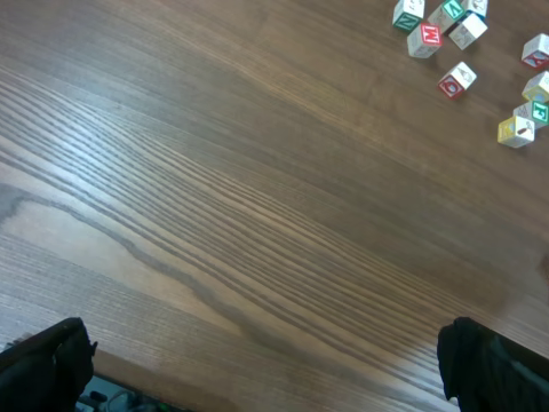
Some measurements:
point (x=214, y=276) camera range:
39.7 centimeters
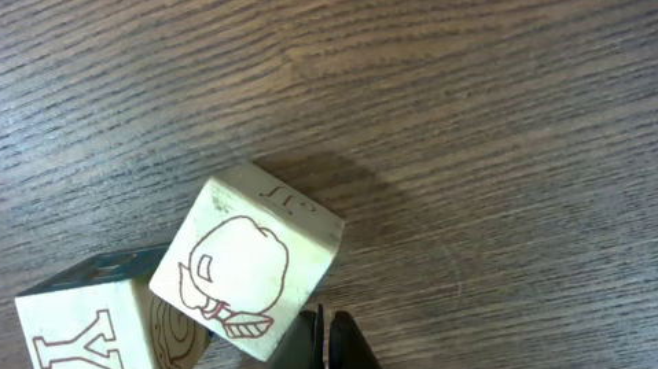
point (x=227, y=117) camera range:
11.7 centimeters
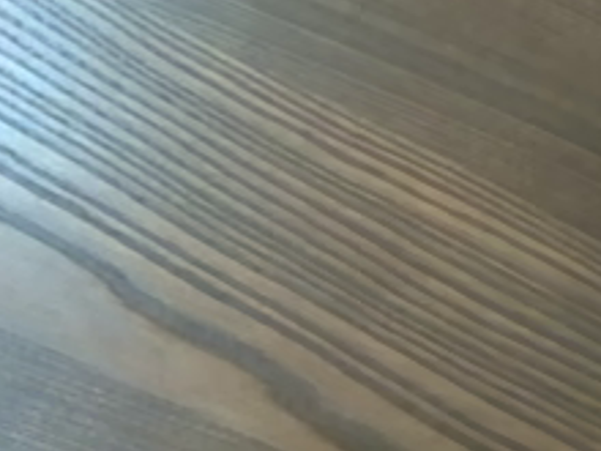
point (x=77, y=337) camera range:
39.9 centimeters
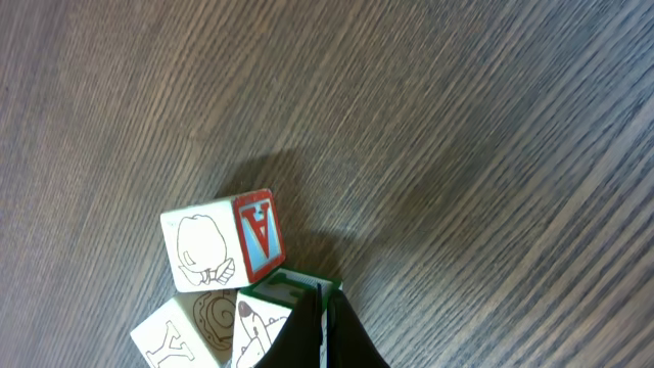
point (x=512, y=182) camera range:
10.8 centimeters
